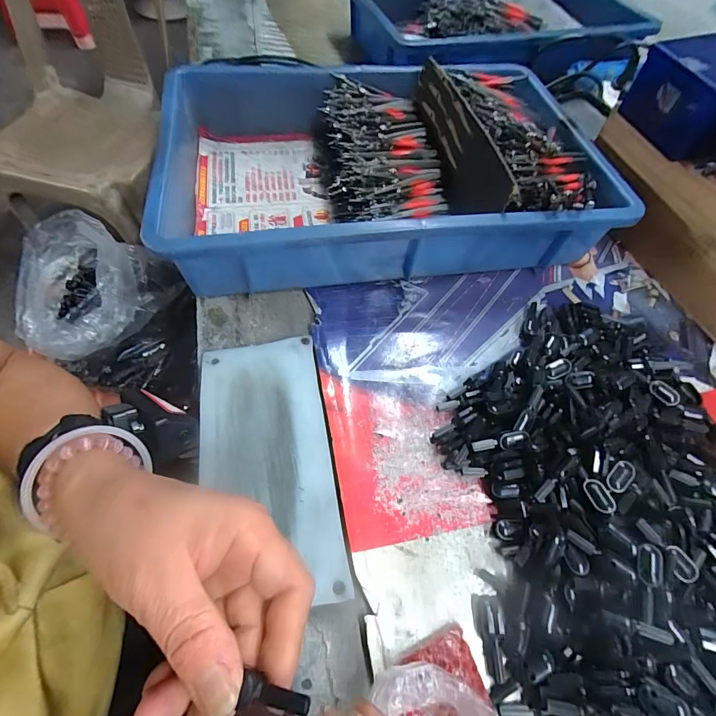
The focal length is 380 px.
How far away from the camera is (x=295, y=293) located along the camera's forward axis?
371 millimetres

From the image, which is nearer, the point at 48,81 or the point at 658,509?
the point at 658,509

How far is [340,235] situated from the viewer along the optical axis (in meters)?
0.308

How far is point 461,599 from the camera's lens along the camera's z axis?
249 millimetres

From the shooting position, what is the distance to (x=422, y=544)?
0.264 m

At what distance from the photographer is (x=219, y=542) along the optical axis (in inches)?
6.64

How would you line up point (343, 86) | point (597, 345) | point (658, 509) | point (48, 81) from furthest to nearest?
point (48, 81)
point (343, 86)
point (597, 345)
point (658, 509)

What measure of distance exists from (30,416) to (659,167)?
59.6cm

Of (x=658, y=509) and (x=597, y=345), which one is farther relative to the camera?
(x=597, y=345)

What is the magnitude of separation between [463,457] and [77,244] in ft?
1.902

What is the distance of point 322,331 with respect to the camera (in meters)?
0.348

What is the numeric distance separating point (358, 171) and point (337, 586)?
1.172 feet

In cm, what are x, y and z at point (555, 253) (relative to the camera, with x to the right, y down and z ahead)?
(19.8, -10.5, 38.3)

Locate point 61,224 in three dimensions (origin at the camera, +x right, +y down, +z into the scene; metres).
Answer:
(-0.402, -0.181, 0.517)

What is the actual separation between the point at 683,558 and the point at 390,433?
0.653 ft

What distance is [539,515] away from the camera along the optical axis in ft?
0.853

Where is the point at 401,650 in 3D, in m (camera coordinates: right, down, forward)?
(0.026, 0.178, 0.232)

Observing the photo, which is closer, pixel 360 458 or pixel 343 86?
pixel 360 458

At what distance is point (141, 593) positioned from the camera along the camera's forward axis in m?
0.150

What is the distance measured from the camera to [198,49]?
25.01 inches

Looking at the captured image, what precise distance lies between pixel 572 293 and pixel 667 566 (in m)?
0.258

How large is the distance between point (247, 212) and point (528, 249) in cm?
29.7

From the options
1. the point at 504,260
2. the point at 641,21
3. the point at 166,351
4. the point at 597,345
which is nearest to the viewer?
the point at 597,345
